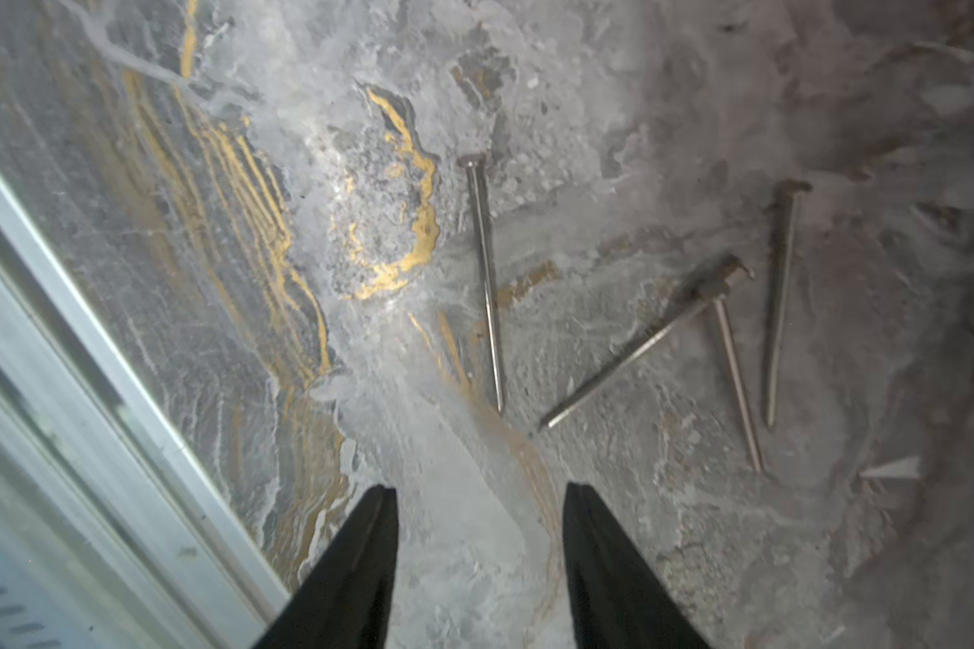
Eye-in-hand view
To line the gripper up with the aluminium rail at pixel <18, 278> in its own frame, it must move 30 mm up.
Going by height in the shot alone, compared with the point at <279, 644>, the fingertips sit higher.
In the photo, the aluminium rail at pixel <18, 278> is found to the left of the gripper.
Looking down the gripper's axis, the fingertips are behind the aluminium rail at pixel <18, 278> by 42 mm.
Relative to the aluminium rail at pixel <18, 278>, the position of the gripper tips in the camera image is lower.
